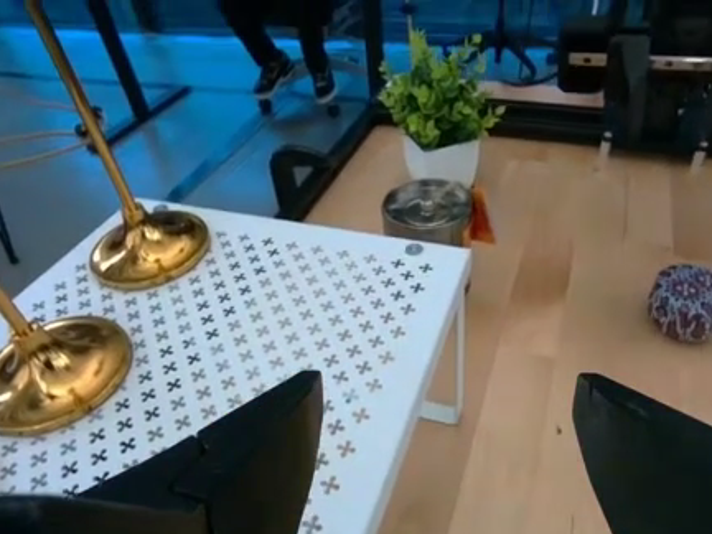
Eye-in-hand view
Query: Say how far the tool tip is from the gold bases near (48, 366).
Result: Looks like 8.0 inches.
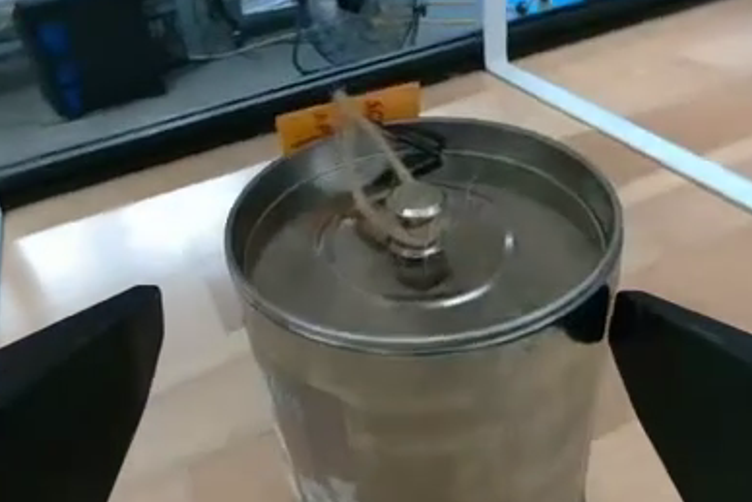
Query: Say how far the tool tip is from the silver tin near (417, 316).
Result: Looks like 0.4 inches.
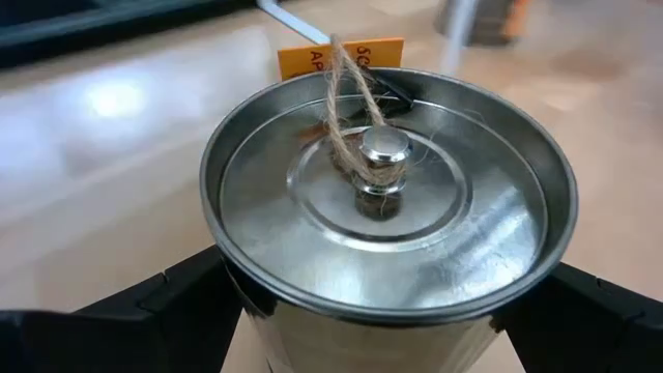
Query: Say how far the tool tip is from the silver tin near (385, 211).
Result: Looks like 1.0 inches.
